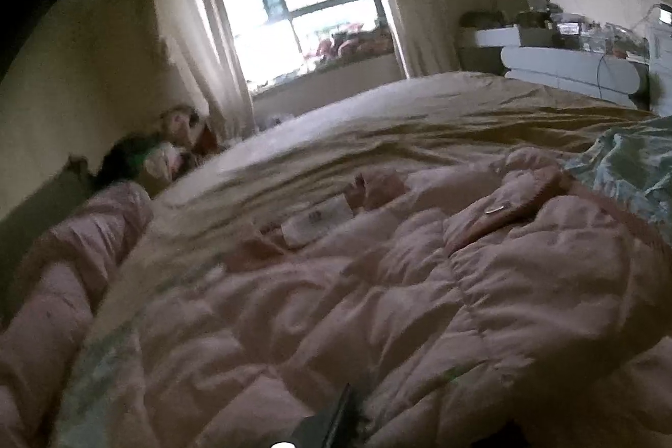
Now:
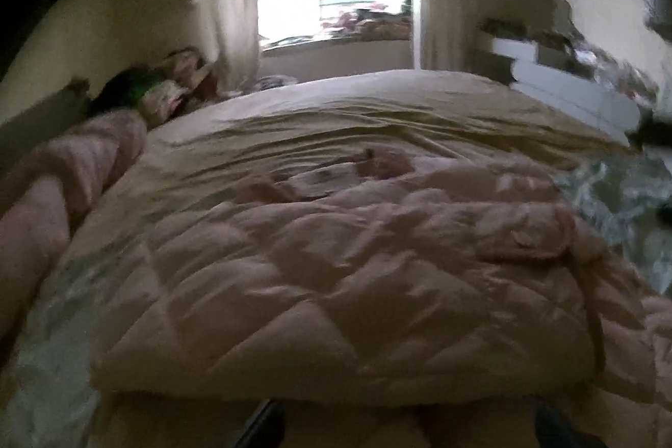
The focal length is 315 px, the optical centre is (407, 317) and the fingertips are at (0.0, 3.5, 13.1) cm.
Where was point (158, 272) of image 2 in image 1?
[142, 360]
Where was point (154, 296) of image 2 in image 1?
[139, 387]
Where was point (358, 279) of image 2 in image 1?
[314, 337]
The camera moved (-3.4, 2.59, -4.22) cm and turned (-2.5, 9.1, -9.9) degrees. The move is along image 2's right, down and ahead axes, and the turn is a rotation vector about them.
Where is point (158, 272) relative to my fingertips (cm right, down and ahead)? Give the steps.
Match in image 1: (142, 360)
Lens distortion: too large to triangulate
Depth by eye ≈ 18.2 cm
Right of the camera ≈ -19.0 cm
Down from the camera ≈ -3.4 cm
From the fingertips = (right, down, depth) - fingertips = (-19.0, -3.4, 18.2) - (0.0, 3.5, 13.1) = (-19.0, -6.9, 5.1) cm
Would closing now pinch that exact spot? no
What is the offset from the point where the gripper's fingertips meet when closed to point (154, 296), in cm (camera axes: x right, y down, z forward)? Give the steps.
Match in image 1: (139, 387)
Lens distortion: too large to triangulate
Depth by eye ≈ 16.7 cm
Right of the camera ≈ -17.8 cm
Down from the camera ≈ -1.4 cm
From the fingertips = (right, down, depth) - fingertips = (-17.8, -1.4, 16.7) - (0.0, 3.5, 13.1) = (-17.8, -4.9, 3.6) cm
Would closing now pinch that exact spot? no
